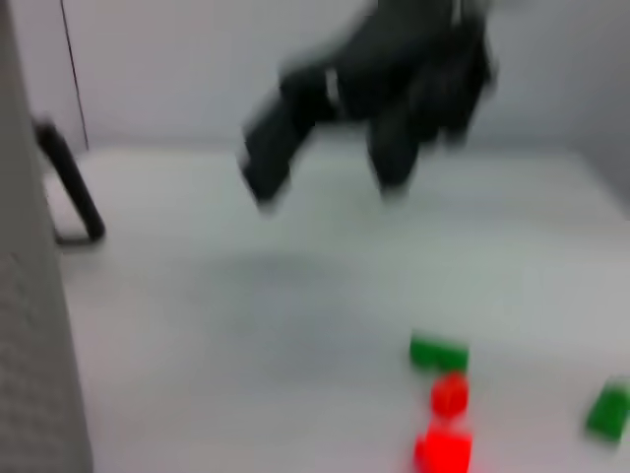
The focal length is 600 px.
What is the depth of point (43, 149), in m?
0.398
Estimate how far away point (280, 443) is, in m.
0.281
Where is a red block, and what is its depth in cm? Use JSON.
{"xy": [449, 393], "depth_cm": 29.2}
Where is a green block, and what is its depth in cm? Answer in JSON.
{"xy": [429, 354], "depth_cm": 32.8}
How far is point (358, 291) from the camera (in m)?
0.411
